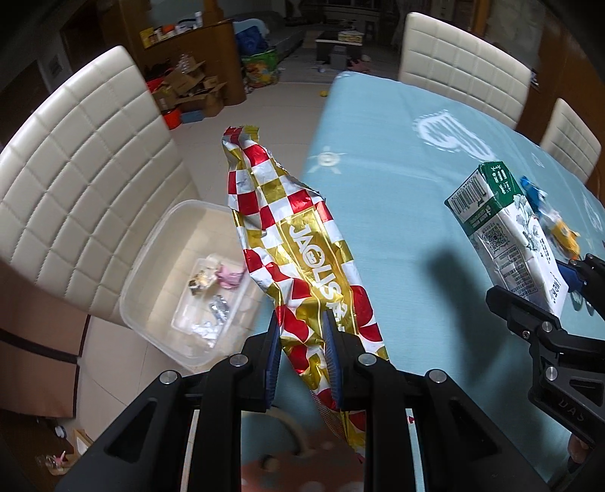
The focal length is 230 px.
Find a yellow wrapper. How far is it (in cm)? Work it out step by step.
Position in the image: (297, 253)
Edge pixels: (274, 301), (355, 265)
Size in the image = √((355 - 274)² + (301 - 265)²) = 89 px
True size ≈ 4.8 cm
Depth = focal length · true size / size in the image = 230 · 4.8 / 89 = 12.4 cm
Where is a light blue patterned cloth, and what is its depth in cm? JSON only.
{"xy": [393, 147], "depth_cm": 25.6}
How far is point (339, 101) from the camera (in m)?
0.316
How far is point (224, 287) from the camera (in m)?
0.477
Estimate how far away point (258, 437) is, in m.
0.127
